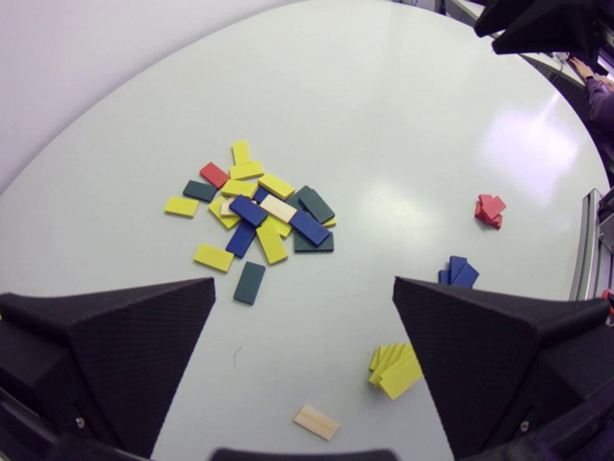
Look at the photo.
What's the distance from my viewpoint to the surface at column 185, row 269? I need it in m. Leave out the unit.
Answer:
0.299
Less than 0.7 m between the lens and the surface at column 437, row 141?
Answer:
Yes.
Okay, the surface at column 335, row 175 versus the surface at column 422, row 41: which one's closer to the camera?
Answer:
surface at column 335, row 175
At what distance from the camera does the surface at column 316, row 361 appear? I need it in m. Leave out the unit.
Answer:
0.260
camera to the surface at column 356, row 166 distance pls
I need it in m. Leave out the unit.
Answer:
0.366
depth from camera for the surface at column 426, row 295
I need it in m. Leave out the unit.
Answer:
0.087
